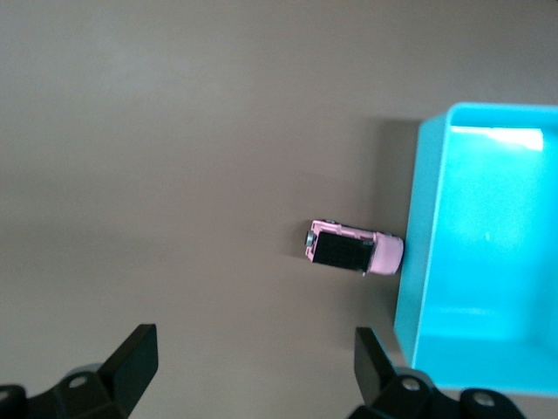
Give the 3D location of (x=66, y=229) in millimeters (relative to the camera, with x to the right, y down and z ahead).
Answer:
(-301, 26, 469)

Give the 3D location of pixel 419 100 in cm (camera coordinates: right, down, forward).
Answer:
(17.6, -13.9, 42.5)

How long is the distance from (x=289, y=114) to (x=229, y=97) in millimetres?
80

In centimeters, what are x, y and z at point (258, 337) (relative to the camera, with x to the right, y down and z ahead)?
(-3.3, 18.6, 49.5)

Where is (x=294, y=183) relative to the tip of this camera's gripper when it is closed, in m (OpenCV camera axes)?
(0.028, -0.096, 0.287)

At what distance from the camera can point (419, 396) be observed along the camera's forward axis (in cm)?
9.8

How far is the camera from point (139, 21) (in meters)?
0.415

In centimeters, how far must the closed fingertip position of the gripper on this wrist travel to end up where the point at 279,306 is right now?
33.0

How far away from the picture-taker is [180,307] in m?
0.488

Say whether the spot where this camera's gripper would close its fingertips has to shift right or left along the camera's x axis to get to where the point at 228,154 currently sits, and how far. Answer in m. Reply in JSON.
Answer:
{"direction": "left", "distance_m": 0.058}

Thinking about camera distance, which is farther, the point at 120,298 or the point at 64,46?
the point at 120,298

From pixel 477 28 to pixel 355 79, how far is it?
158 millimetres

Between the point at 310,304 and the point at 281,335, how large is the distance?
0.215 ft

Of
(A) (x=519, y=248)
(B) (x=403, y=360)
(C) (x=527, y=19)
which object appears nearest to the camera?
(C) (x=527, y=19)

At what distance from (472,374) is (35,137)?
63.4 cm

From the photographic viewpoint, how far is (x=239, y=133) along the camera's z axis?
1.438 feet

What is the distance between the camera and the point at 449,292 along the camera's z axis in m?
0.472

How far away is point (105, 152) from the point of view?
0.447 metres

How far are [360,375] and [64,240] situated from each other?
1.569 feet

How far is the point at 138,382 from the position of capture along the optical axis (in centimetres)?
13.0

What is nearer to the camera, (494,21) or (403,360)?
(494,21)

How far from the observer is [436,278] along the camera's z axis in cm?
46.9

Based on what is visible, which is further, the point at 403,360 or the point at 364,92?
the point at 403,360

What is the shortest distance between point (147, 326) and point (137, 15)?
0.415 meters

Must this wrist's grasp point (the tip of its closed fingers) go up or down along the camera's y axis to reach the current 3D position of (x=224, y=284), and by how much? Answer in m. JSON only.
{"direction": "down", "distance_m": 0.044}

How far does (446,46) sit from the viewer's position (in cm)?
41.2

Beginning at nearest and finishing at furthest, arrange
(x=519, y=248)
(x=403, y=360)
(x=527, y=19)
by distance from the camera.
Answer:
(x=527, y=19), (x=519, y=248), (x=403, y=360)
